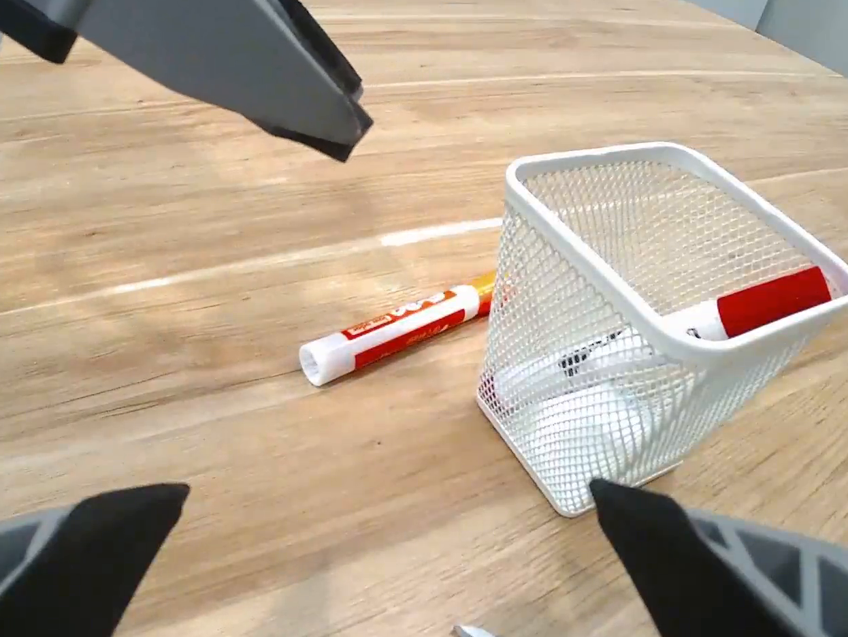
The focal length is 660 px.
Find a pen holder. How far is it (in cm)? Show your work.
Location: (623, 238)
Edge pixels: (486, 413), (739, 181)
Size in pixels = √((739 − 486)² + (413 − 181)²) = 343 px
Real size ≈ 13.3 cm
Distance from the camera = focal length × real size / size in pixels = 660 × 13.3 / 343 = 25.6 cm
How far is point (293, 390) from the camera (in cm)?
28.1
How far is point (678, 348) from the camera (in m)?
0.168
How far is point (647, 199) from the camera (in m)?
0.256
